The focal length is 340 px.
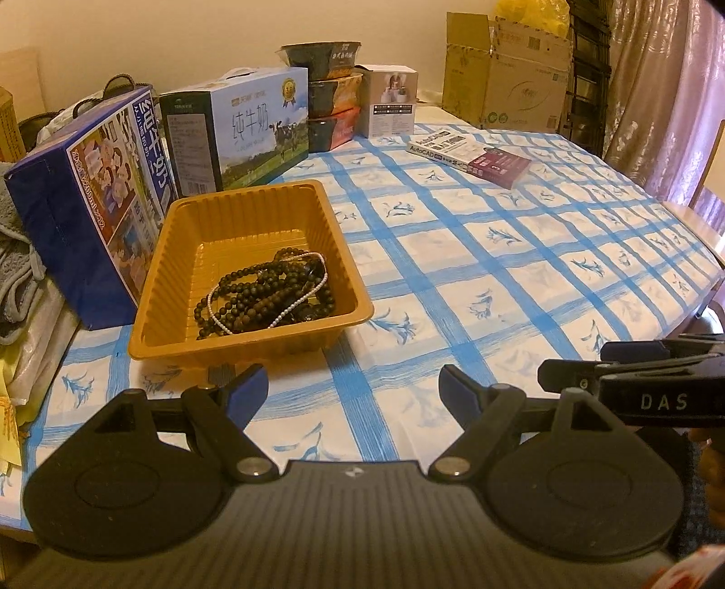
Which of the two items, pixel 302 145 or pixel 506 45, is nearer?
pixel 302 145

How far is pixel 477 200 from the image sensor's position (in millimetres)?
563

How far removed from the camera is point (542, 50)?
78.9 centimetres

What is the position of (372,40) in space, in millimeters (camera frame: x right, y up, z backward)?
(79, 1007, -1112)

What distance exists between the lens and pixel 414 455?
0.242 m

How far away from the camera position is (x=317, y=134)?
68.0cm

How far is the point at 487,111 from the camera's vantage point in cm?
93.2

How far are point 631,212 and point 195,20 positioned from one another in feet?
4.992

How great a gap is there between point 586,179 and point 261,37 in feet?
3.967

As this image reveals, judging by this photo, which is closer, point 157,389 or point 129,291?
point 157,389

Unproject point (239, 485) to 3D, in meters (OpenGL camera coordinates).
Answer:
(-0.022, -0.038, -0.054)

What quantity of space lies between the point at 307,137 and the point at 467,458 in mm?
724

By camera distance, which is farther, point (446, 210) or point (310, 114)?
point (310, 114)

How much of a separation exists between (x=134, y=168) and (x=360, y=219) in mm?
331

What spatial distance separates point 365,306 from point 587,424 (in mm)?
217

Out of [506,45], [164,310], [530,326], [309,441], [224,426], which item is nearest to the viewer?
[224,426]

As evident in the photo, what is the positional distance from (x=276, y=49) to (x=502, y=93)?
84.4 centimetres

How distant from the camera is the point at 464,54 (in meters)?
0.898

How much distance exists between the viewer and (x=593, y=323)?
346 mm

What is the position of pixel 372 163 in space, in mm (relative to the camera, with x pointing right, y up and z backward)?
(40, 257, -669)

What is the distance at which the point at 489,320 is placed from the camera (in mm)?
353

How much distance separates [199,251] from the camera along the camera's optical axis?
1.418 ft

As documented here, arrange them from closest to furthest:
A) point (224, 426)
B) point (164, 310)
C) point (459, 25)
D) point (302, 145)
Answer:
point (224, 426) → point (164, 310) → point (302, 145) → point (459, 25)
